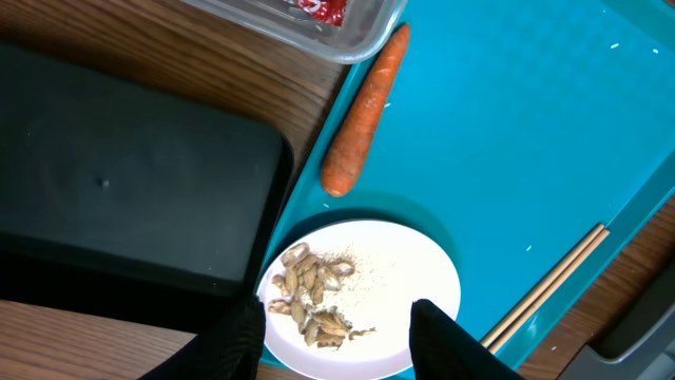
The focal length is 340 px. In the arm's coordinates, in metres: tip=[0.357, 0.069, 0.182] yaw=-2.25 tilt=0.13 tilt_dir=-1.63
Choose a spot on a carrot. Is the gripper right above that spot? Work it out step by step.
Carrot: pixel (350, 148)
Going straight down, the gripper lands at: (313, 149)
Offset right in the picture ≈ 0.026 m
Offset up in the picture ≈ 0.004 m
Picture right, in the arm's axes = (cos(yaw), sin(yaw)) = (cos(-2.25), sin(-2.25)) = (-0.628, -0.778)
Picture up, in the arm's axes = (-sin(yaw), cos(yaw)) = (0.778, -0.628)
Move = offset right × picture right + offset up × picture up = 0.026 × (-0.628, -0.778) + 0.004 × (0.778, -0.628) = (-0.013, -0.023) m
New position = tip + move = (0.357, 0.069) + (-0.013, -0.023) = (0.344, 0.046) m
Length of the move = √((-0.013)² + (-0.023)²) = 0.026 m
Lined up (within 0.02 m)? 0.026 ≥ 0.02, so no
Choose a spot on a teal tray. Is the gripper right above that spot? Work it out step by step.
Teal tray: pixel (523, 147)
Going straight down, the gripper lands at: (313, 149)
Offset right in the picture ≈ 0.173 m
Offset up in the picture ≈ -0.003 m
Picture right, in the arm's axes = (cos(yaw), sin(yaw)) = (cos(-2.25), sin(-2.25)) = (-0.628, -0.778)
Picture up, in the arm's axes = (-sin(yaw), cos(yaw)) = (0.778, -0.628)
Move = offset right × picture right + offset up × picture up = 0.173 × (-0.628, -0.778) + (-0.003) × (0.778, -0.628) = (-0.111, -0.133) m
New position = tip + move = (0.357, 0.069) + (-0.111, -0.133) = (0.246, -0.064) m
Length of the move = √((-0.111)² + (-0.133)²) = 0.173 m
Lined up (within 0.02 m)? 0.173 ≥ 0.02, so no
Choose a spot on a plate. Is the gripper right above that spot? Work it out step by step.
Plate: pixel (406, 272)
Going straight down, the gripper lands at: (313, 149)
Offset right in the picture ≈ 0.082 m
Offset up in the picture ≈ -0.118 m
Picture right, in the arm's axes = (cos(yaw), sin(yaw)) = (cos(-2.25), sin(-2.25)) = (-0.628, -0.778)
Picture up, in the arm's axes = (-sin(yaw), cos(yaw)) = (0.778, -0.628)
Move = offset right × picture right + offset up × picture up = 0.082 × (-0.628, -0.778) + (-0.118) × (0.778, -0.628) = (-0.143, 0.010) m
New position = tip + move = (0.357, 0.069) + (-0.143, 0.010) = (0.214, 0.079) m
Length of the move = √((-0.143)² + 0.010²) = 0.143 m
Lined up (within 0.02 m)? 0.143 ≥ 0.02, so no
